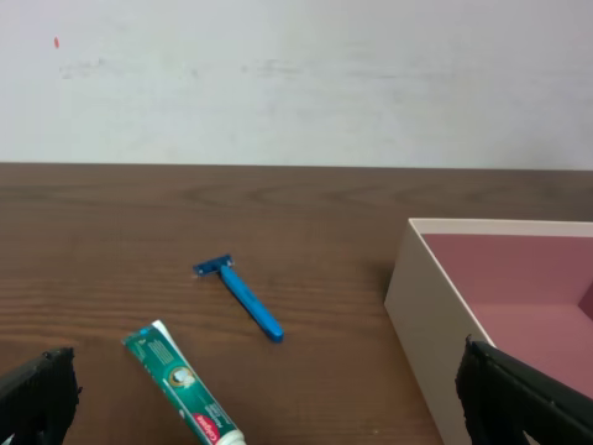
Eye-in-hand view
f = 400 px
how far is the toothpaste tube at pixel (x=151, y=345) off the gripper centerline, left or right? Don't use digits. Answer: left by eight centimetres
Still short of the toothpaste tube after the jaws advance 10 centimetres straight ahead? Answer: yes
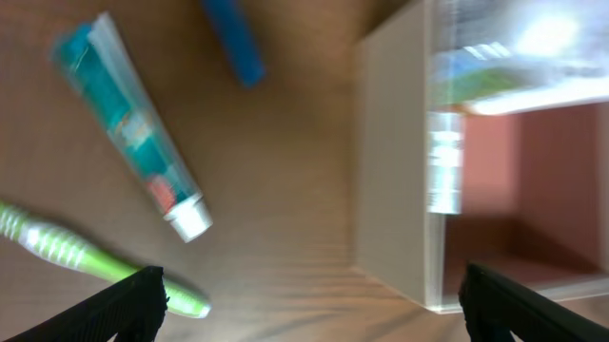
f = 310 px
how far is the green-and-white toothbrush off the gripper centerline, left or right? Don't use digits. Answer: left by fifteen centimetres
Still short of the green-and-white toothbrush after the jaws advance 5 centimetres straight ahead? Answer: yes
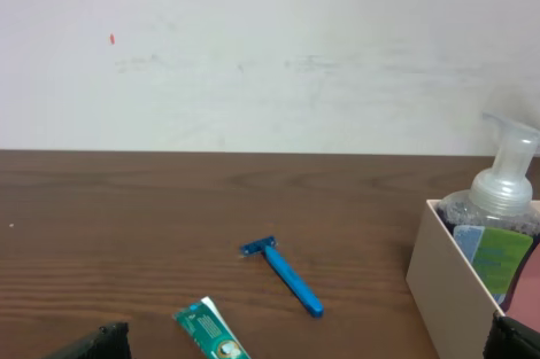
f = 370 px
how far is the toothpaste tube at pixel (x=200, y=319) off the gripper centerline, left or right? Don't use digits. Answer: left by eight centimetres
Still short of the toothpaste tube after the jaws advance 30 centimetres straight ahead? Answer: no
